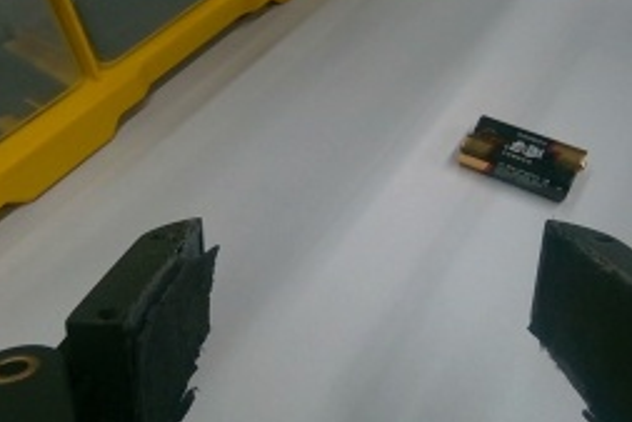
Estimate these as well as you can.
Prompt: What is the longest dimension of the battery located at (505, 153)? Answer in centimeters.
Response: around 4.9 cm

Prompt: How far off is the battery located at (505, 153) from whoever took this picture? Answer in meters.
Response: around 0.240 m

